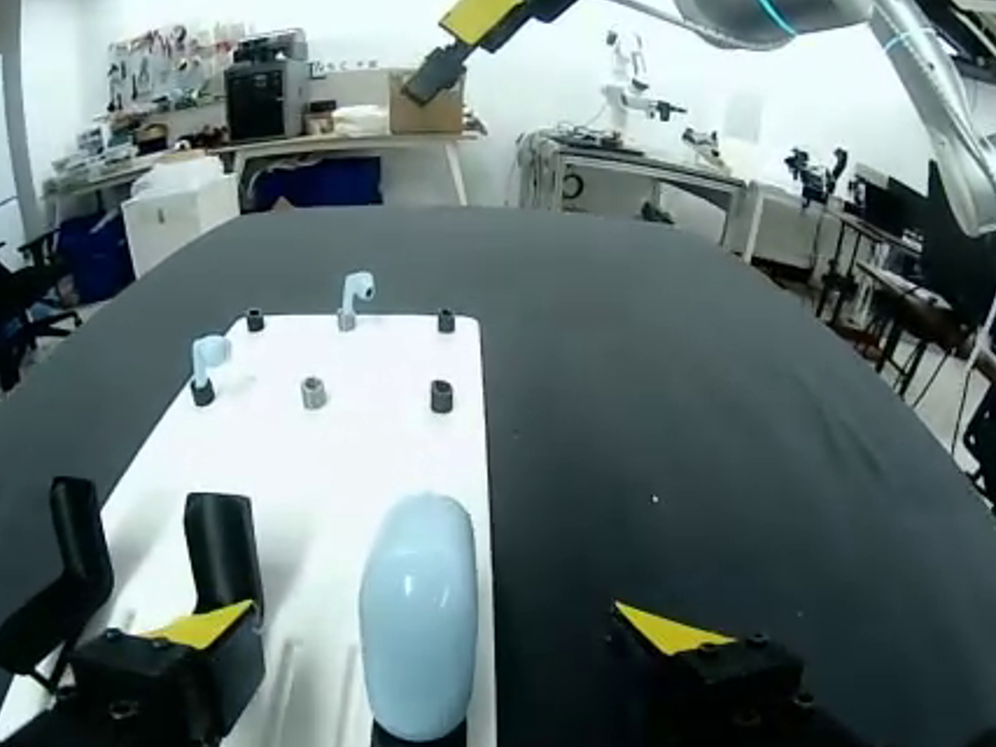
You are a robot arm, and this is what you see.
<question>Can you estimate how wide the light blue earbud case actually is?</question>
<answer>Close to 2.3 cm.</answer>
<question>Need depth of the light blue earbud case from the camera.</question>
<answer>It's 8.8 cm away.</answer>
